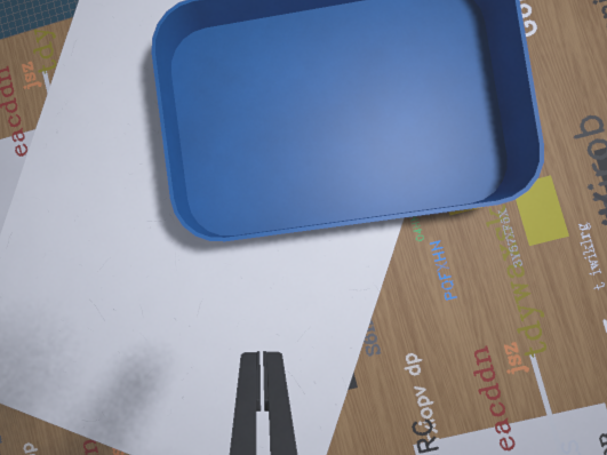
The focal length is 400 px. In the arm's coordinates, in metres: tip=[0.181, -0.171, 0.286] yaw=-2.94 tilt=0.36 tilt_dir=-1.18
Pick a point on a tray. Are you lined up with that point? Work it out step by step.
Tray: pixel (348, 97)
Going straight down, the gripper lands at: (276, 278)
Error right in the picture ≈ 0.066 m
Error up in the picture ≈ 0.158 m
Picture right, in the arm's axes = (cos(yaw), sin(yaw)) = (cos(-2.94), sin(-2.94)) = (-0.980, -0.200)
Picture up, in the arm's axes = (-sin(yaw), cos(yaw)) = (0.200, -0.980)
Move = error right × picture right + error up × picture up = 0.066 × (-0.980, -0.200) + 0.158 × (0.200, -0.980) = (-0.033, -0.168) m
Target = tip + move = (0.181, -0.171) + (-0.033, -0.168) = (0.148, -0.339) m
Distance to move = √((-0.033)² + (-0.168)²) = 0.171 m
Lined up (within 0.02 m)? 0.171 ≥ 0.02, so no
